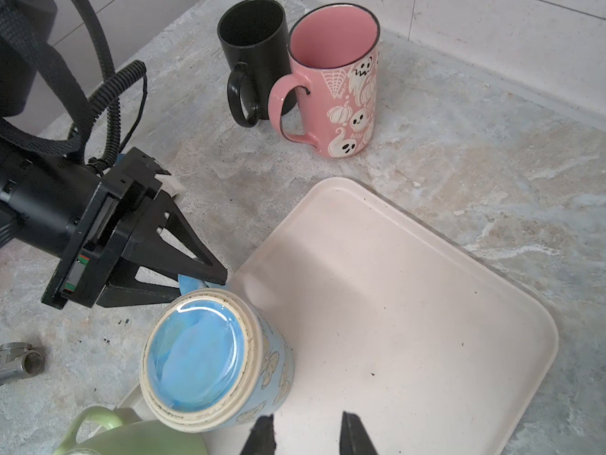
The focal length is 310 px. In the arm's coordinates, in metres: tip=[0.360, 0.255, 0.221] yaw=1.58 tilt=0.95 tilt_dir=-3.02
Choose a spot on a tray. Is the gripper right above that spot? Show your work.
Tray: pixel (422, 343)
Spot straight below the gripper: (336, 428)
Error right in the picture ≈ 0.083 m
Error up in the picture ≈ 0.064 m
Picture right, in the arm's axes = (cos(yaw), sin(yaw)) = (cos(1.58), sin(1.58)) = (-0.009, 1.000)
Picture up, in the arm's axes = (-sin(yaw), cos(yaw)) = (-1.000, -0.009)
Move = error right * picture right + error up * picture up = 0.083 * (-0.009, 1.000) + 0.064 * (-1.000, -0.009) = (-0.065, 0.082) m
Target = tip + move = (0.360, 0.255) + (-0.065, 0.082) = (0.295, 0.337) m
Length of the move = sqrt((-0.065)^2 + 0.082^2) = 0.105 m
Lined up (within 0.02 m)? 0.105 >= 0.02, so no
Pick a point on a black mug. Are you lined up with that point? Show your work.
Black mug: pixel (253, 27)
Spot straight below the gripper: (336, 428)
Error right in the picture ≈ -0.079 m
Error up in the picture ≈ 0.414 m
Picture right, in the arm's axes = (cos(yaw), sin(yaw)) = (cos(1.58), sin(1.58)) = (-0.009, 1.000)
Picture up, in the arm's axes = (-sin(yaw), cos(yaw)) = (-1.000, -0.009)
Move = error right * picture right + error up * picture up = -0.079 * (-0.009, 1.000) + 0.414 * (-1.000, -0.009) = (-0.413, -0.083) m
Target = tip + move = (0.360, 0.255) + (-0.413, -0.083) = (-0.053, 0.172) m
Length of the move = sqrt((-0.413)^2 + (-0.083)^2) = 0.421 m
Lined up (within 0.02 m)? 0.421 >= 0.02, so no
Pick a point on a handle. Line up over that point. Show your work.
Handle: pixel (240, 69)
Spot straight below the gripper: (336, 428)
Error right in the picture ≈ -0.088 m
Error up in the picture ≈ 0.338 m
Picture right, in the arm's axes = (cos(yaw), sin(yaw)) = (cos(1.58), sin(1.58)) = (-0.009, 1.000)
Picture up, in the arm's axes = (-sin(yaw), cos(yaw)) = (-1.000, -0.009)
Move = error right * picture right + error up * picture up = -0.088 * (-0.009, 1.000) + 0.338 * (-1.000, -0.009) = (-0.337, -0.091) m
Target = tip + move = (0.360, 0.255) + (-0.337, -0.091) = (0.023, 0.164) m
Length of the move = sqrt((-0.337)^2 + (-0.091)^2) = 0.349 m
Lined up to begin with (within 0.02 m)? 0.349 >= 0.02, so no
